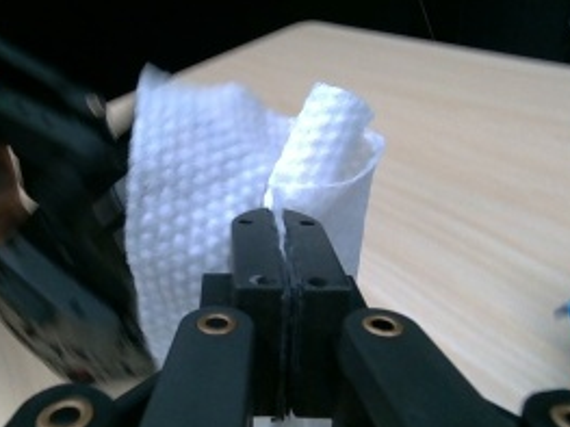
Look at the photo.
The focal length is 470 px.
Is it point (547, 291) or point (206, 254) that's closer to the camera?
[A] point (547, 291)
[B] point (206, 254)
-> B
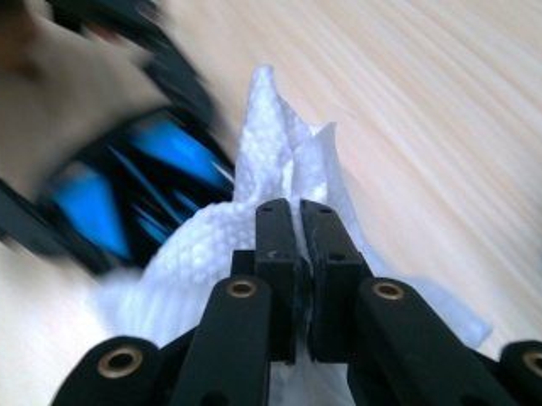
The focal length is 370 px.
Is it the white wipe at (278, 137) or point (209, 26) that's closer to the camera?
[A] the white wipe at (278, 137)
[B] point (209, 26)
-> A
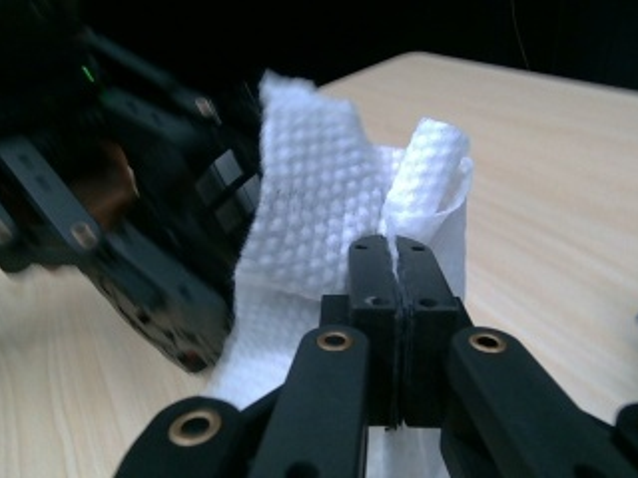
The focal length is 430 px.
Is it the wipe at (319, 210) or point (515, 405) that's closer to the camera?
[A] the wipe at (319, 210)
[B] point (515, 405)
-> B
